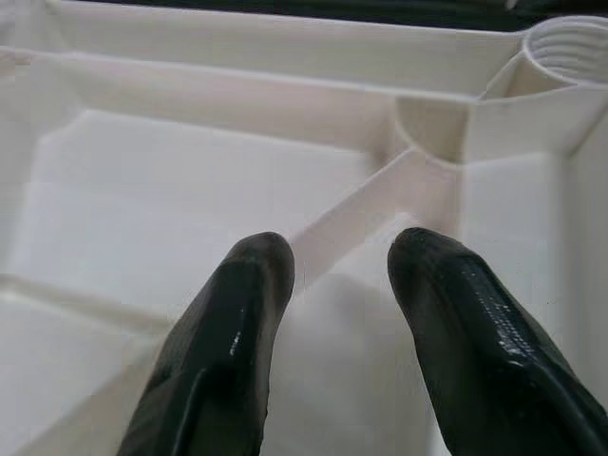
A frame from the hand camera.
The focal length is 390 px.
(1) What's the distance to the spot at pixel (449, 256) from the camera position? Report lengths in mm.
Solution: Approximately 73 millimetres
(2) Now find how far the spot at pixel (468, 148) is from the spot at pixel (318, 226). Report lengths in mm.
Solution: Approximately 70 millimetres
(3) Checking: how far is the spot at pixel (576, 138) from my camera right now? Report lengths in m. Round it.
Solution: Approximately 0.15 metres
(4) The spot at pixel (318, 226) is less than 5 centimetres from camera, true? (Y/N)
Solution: N
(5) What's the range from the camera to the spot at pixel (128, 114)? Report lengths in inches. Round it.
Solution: Approximately 8 inches
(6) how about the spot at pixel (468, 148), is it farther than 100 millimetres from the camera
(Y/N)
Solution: Y
